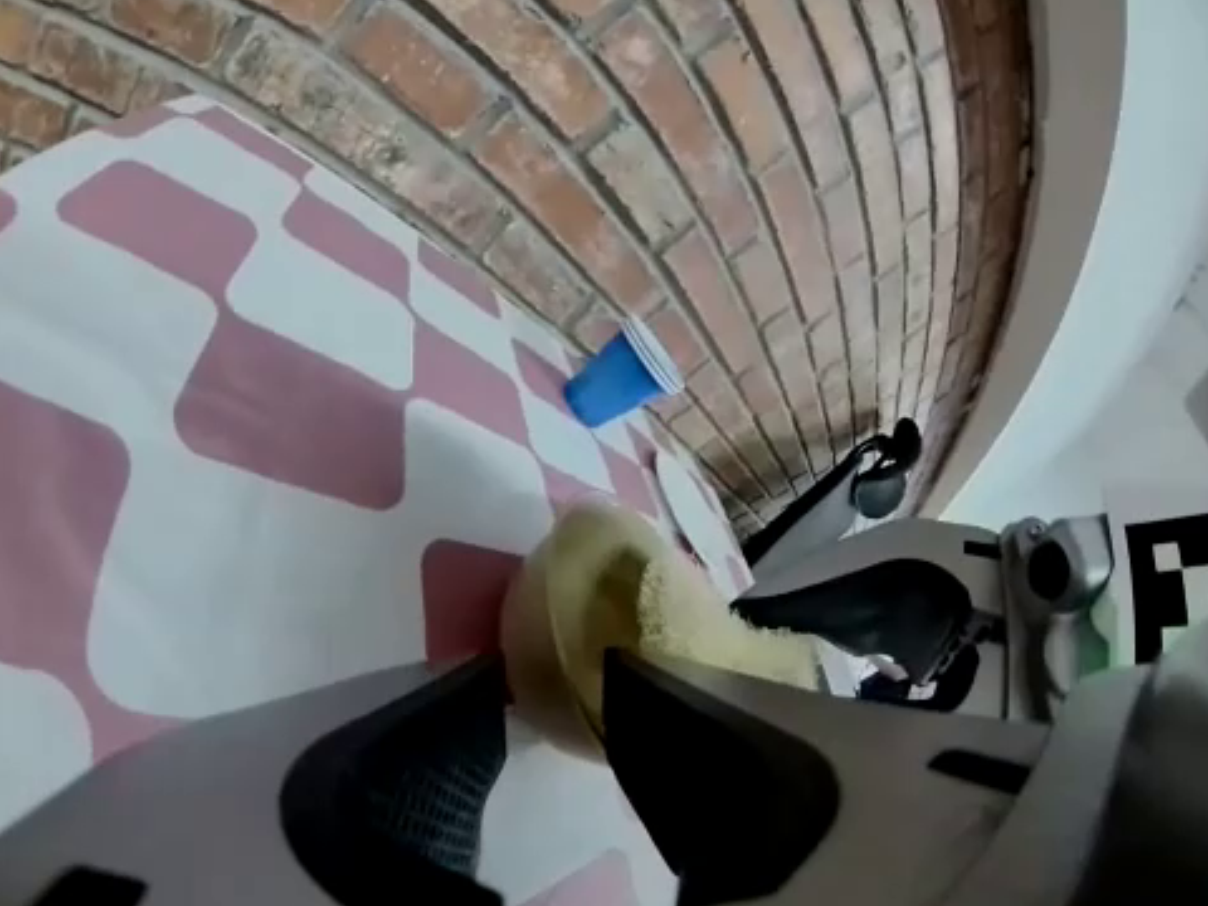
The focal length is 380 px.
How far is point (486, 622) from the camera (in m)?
0.145
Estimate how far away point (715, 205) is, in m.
0.301
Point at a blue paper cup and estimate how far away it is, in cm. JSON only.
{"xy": [632, 373], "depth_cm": 29.0}
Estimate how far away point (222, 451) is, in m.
0.096
